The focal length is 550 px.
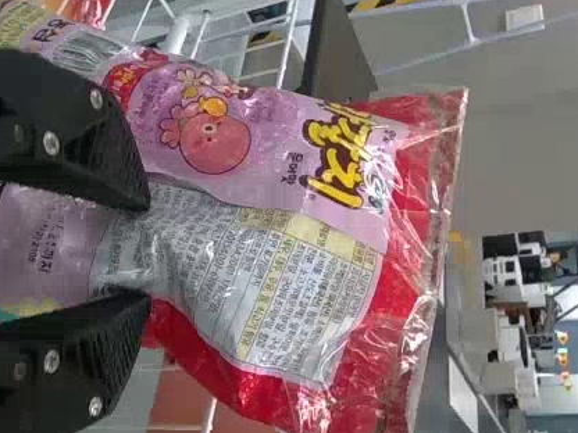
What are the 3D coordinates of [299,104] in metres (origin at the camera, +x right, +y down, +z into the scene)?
(0.004, -0.038, 0.191)

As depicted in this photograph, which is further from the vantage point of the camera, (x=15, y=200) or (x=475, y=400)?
(x=475, y=400)

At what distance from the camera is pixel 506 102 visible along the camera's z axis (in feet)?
5.475

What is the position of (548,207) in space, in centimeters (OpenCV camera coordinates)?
(100.3, -3.7, 204.6)

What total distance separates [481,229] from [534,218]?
221 mm

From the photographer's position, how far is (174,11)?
41.4 cm

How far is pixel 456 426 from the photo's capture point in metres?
5.606

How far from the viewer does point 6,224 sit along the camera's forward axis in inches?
6.93

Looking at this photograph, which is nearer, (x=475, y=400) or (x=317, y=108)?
(x=317, y=108)

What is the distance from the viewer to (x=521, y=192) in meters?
2.001

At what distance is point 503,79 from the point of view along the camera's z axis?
170.2 cm

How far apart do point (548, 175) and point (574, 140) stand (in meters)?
0.191

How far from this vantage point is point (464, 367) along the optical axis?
20.339 ft

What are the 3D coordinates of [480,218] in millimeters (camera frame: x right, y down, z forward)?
(779, 8, 2181)

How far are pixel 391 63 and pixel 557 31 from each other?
527 mm

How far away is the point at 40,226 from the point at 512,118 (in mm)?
1764

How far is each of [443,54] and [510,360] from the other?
606.6 centimetres

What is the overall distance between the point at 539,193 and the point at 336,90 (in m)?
1.100

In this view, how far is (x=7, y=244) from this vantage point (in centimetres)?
17.6

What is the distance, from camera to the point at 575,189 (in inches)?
75.78
